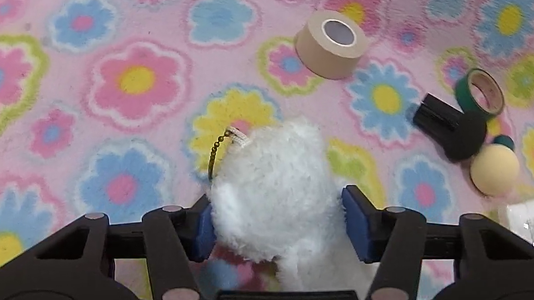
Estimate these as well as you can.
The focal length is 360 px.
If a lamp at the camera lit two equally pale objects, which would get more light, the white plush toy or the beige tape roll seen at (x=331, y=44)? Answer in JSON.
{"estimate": "the white plush toy"}
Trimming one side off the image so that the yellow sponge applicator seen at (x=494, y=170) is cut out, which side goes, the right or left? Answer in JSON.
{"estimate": "right"}
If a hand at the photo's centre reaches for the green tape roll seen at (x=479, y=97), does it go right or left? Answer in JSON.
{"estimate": "right"}
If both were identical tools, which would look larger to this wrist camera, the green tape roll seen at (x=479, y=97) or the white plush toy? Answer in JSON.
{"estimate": "the white plush toy"}
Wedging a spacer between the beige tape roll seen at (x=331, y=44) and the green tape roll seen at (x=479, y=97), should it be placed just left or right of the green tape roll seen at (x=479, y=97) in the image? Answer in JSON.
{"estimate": "left"}
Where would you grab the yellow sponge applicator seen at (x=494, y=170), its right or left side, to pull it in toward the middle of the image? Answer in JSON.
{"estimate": "left"}
